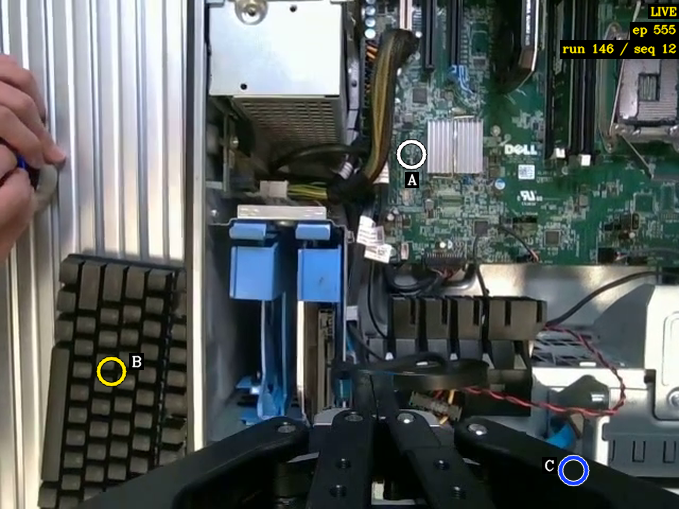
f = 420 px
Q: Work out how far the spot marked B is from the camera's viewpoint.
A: 0.348 metres
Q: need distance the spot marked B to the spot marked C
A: 0.360 metres
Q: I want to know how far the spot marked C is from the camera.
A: 0.084 metres
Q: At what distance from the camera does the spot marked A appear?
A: 0.341 metres
